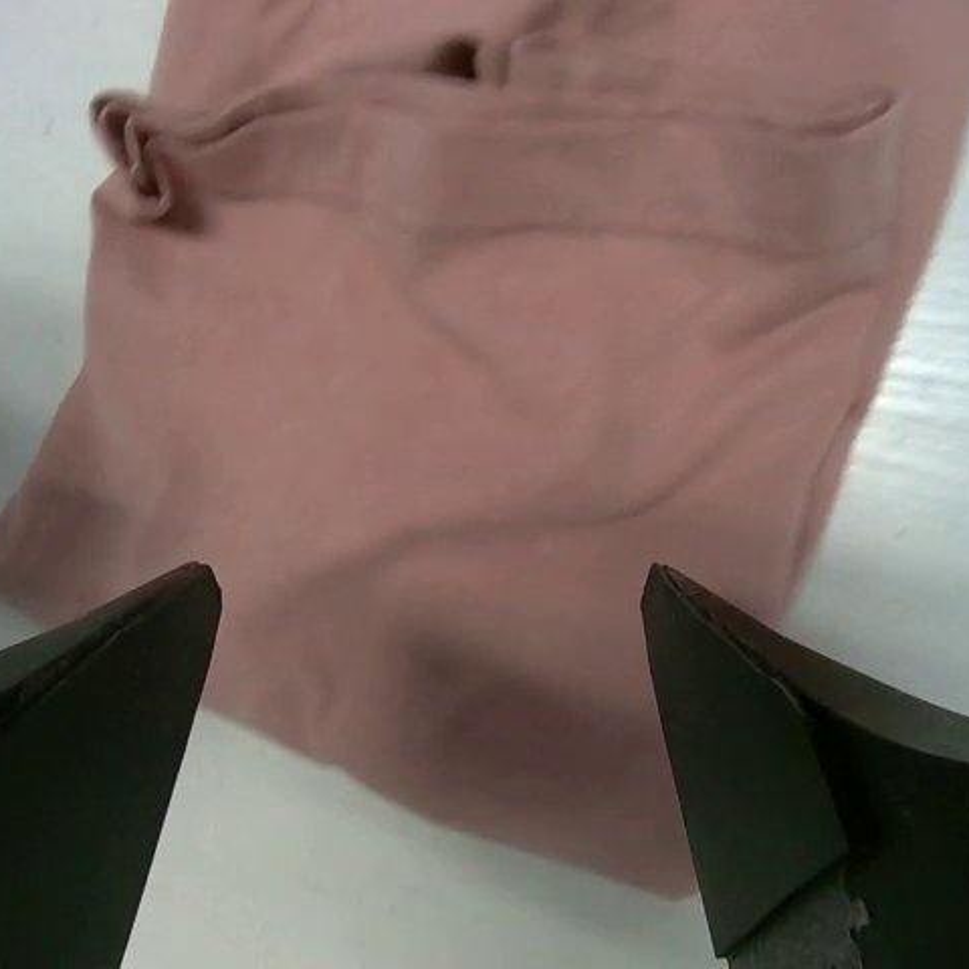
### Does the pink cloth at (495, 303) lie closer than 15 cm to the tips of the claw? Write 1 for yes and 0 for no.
1

